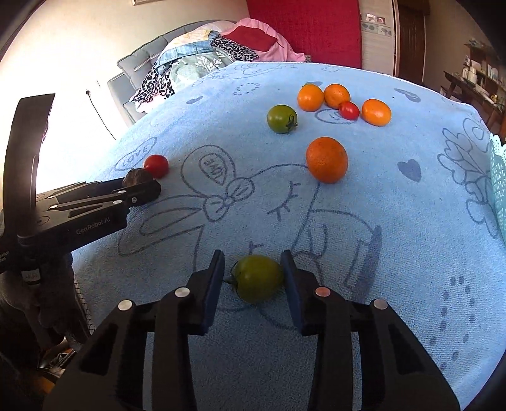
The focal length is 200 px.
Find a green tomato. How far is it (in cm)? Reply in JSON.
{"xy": [258, 278], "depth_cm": 10.3}
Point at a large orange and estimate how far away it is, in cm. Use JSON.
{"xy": [326, 159], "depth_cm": 13.8}
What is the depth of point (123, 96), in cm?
120.9
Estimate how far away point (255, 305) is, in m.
0.114
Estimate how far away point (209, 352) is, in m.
0.098
